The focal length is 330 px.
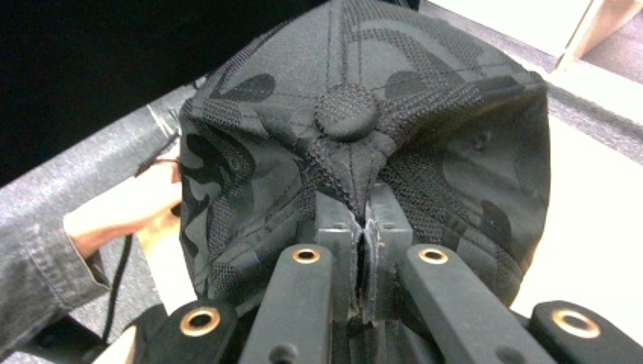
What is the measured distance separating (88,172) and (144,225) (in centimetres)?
132.1

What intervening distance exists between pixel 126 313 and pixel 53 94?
31.50 inches

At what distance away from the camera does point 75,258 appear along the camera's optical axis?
367 millimetres

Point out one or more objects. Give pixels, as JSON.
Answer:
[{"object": "black camo cap", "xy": [364, 129]}]

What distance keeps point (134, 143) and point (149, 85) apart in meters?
0.31

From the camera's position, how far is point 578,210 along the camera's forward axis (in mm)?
411

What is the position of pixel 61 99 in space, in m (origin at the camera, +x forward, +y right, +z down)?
(1.177, -0.934, -0.297)

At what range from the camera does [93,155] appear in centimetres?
149.9

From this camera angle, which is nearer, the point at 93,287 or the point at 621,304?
the point at 621,304

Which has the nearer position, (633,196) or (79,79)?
(633,196)

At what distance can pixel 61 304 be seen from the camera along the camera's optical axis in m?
0.39

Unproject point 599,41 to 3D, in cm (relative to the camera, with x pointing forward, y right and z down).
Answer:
(139.2, 118.5, -59.5)

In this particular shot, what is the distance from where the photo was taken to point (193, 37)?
4.372 feet

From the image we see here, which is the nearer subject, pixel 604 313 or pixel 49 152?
pixel 604 313

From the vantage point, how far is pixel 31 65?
1.05m

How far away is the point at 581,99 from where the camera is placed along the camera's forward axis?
1.26 metres

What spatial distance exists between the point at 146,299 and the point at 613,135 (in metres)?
1.71

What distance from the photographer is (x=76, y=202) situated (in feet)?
4.45
